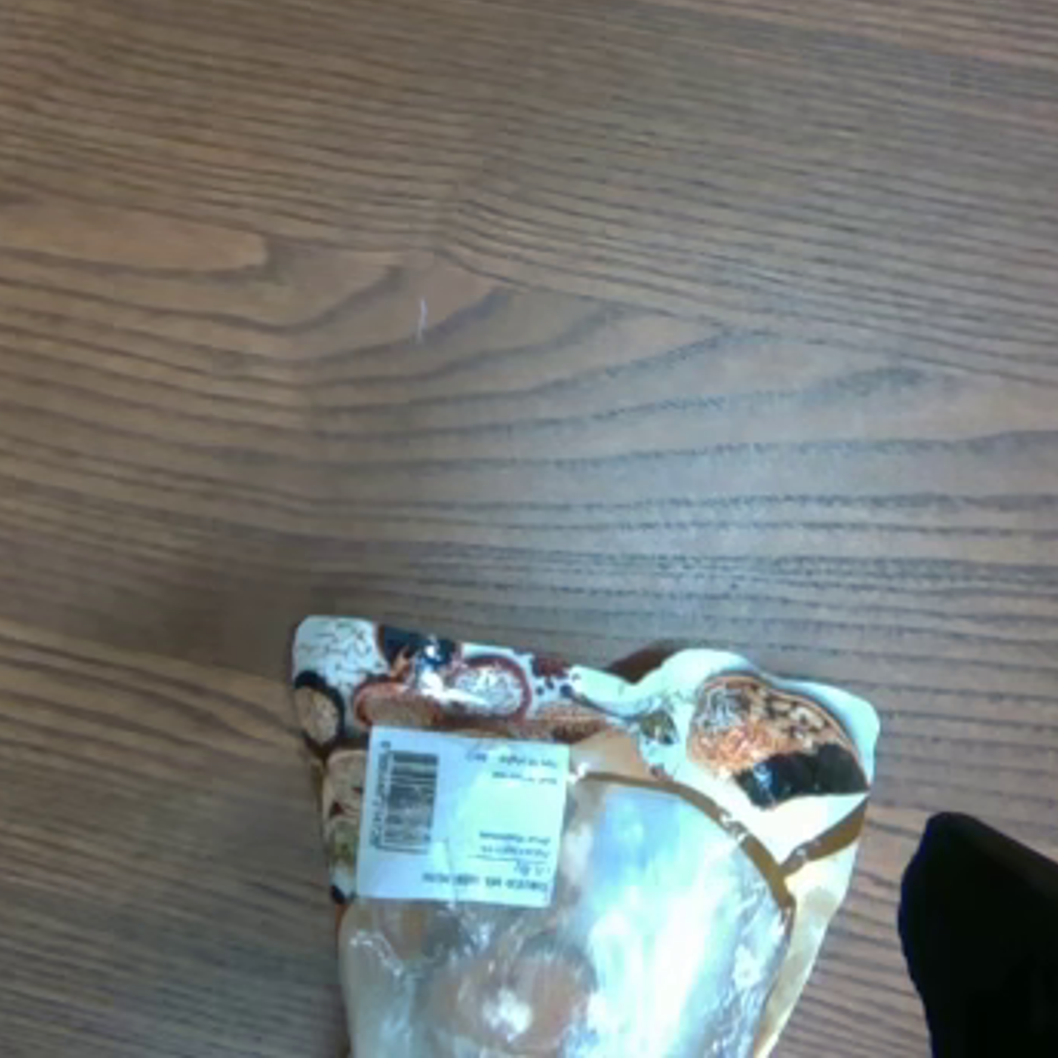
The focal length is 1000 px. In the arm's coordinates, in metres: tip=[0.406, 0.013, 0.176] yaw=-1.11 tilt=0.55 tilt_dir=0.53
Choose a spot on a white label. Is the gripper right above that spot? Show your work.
White label: at (465, 795)
Spot straight below the gripper: (434, 698)
Error right in the picture ≈ 0.008 m
Error up in the picture ≈ -0.022 m
Picture right, in the arm's axes = (cos(yaw), sin(yaw)) = (cos(-1.11), sin(-1.11)) = (0.445, -0.896)
Picture up, in the arm's axes = (-sin(yaw), cos(yaw)) = (0.896, 0.445)
Move = error right × picture right + error up × picture up = 0.008 × (0.445, -0.896) + (-0.022) × (0.896, 0.445) = (-0.016, -0.017) m
Target = tip + move = (0.406, 0.013) + (-0.016, -0.017) = (0.390, -0.004) m
Distance to move = √((-0.016)² + (-0.017)²) = 0.023 m
Lined up (within 0.02 m)? 0.023 ≥ 0.02, so no
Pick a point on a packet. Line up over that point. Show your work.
Packet: at (588, 825)
Spot straight below the gripper: (434, 698)
Error right in the picture ≈ 0.038 m
Error up in the picture ≈ -0.029 m
Picture right, in the arm's axes = (cos(yaw), sin(yaw)) = (cos(-1.11), sin(-1.11)) = (0.445, -0.896)
Picture up, in the arm's axes = (-sin(yaw), cos(yaw)) = (0.896, 0.445)
Move = error right × picture right + error up × picture up = 0.038 × (0.445, -0.896) + (-0.029) × (0.896, 0.445) = (-0.009, -0.047) m
Target = tip + move = (0.406, 0.013) + (-0.009, -0.047) = (0.397, -0.034) m
Distance to move = √((-0.009)² + (-0.047)²) = 0.048 m
Lined up already (within 0.02 m)? 0.048 ≥ 0.02, so no
